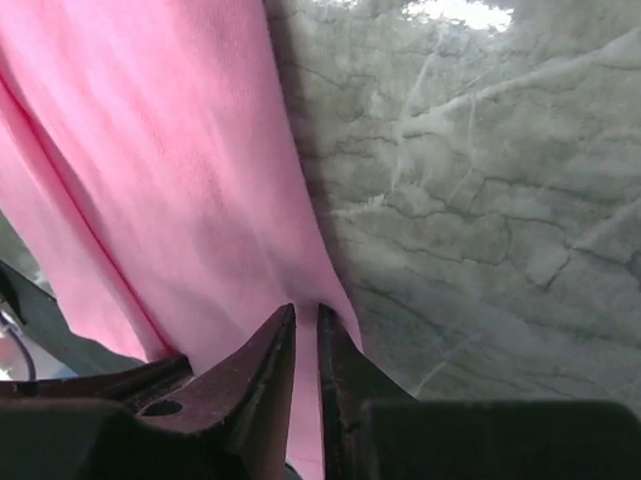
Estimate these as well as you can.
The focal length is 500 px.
how far between pixel <457, 173> and pixel <224, 418>
Measure in cm. Just the number.
Answer: 6.1
Report the depth value at pixel <384, 468>. Measure in cm. Just the number.
Answer: 3.7
Could you estimate how far pixel <224, 418> is from the camera? Measure in cm. Just the number.
Answer: 7.1
If I'm looking through this camera, how far away is pixel <195, 153>? Measure in cm. Just the number.
Answer: 13.7
Tell me the distance from the viewpoint to pixel <104, 205>. Measure in cm. Just the number.
Answer: 18.9
